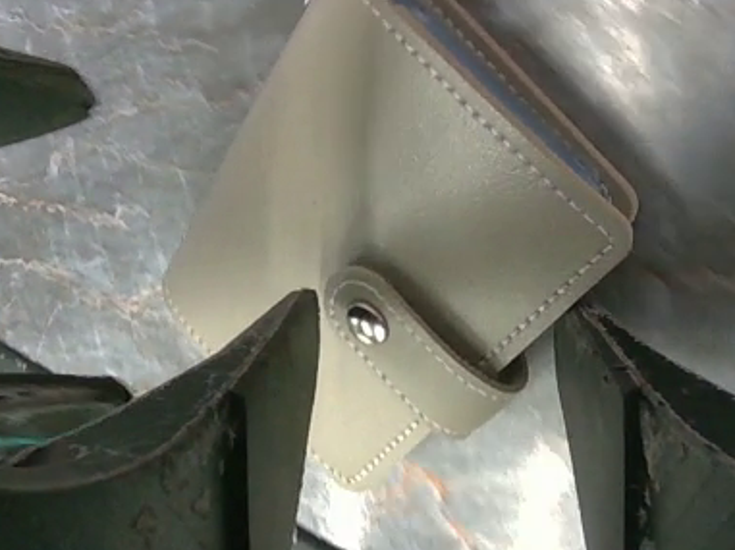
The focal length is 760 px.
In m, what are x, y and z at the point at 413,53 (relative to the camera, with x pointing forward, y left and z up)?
(0.130, -0.008, 0.039)

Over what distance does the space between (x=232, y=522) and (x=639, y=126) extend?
93 mm

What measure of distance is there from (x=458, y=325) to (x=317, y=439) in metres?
0.061

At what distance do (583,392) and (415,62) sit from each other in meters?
0.063

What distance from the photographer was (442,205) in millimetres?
139

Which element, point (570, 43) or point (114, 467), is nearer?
point (114, 467)

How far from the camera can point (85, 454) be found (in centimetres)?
8.1

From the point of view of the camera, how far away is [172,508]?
73 mm

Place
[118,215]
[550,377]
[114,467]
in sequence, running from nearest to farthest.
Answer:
[114,467], [550,377], [118,215]

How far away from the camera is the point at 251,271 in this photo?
179 millimetres

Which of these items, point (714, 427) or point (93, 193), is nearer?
point (714, 427)

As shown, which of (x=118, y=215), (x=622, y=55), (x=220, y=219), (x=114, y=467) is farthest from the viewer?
(x=118, y=215)

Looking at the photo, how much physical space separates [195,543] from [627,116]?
0.098 m

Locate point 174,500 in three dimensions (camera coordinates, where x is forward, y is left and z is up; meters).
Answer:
(0.073, 0.018, -0.021)

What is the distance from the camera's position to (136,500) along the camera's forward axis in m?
0.065

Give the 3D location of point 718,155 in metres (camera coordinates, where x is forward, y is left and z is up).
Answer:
(0.123, -0.060, 0.020)

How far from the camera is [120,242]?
239 mm

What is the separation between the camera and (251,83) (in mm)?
184

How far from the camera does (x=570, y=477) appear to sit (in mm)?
165

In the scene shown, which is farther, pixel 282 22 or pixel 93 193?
pixel 93 193

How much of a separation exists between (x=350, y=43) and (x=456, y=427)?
0.080 m

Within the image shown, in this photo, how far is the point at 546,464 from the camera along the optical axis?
0.168 meters

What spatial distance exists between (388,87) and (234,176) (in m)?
0.051
